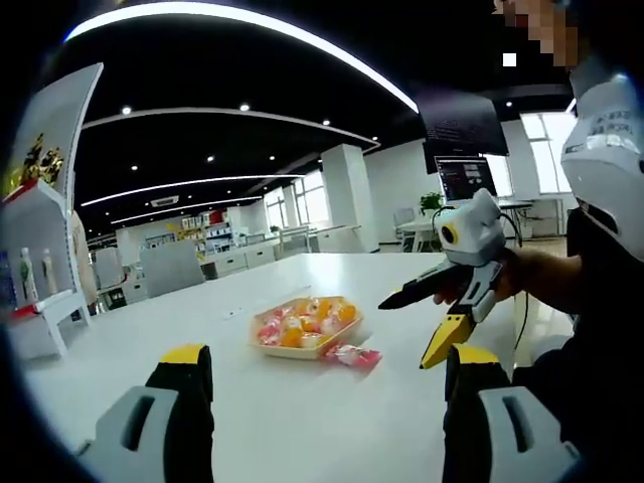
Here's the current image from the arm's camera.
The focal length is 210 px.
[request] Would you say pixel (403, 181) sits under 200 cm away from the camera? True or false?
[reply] False
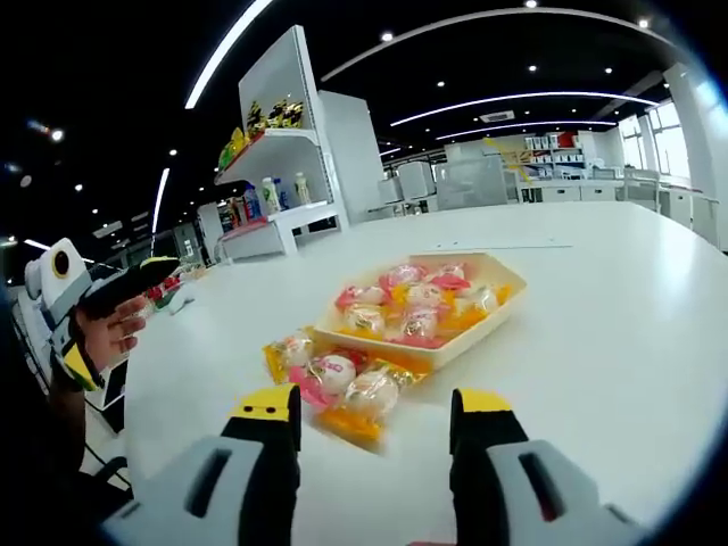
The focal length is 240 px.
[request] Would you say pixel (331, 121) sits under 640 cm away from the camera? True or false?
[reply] True
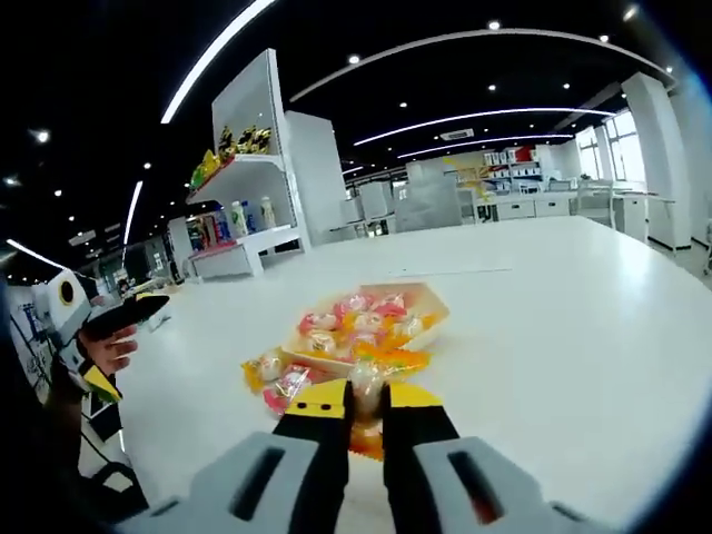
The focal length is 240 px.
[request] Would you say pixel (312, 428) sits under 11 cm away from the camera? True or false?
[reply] True
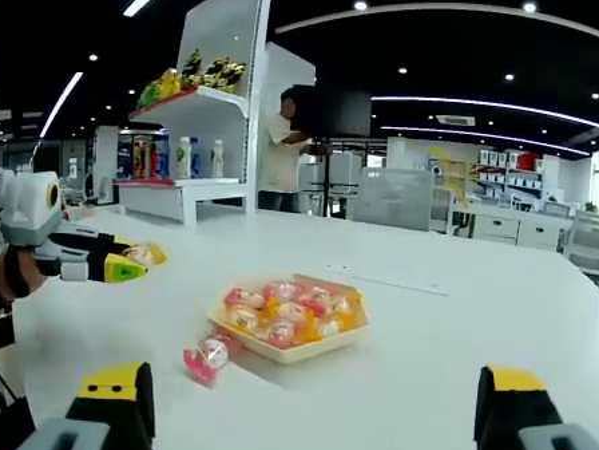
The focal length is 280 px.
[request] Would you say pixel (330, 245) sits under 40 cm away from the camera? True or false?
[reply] False
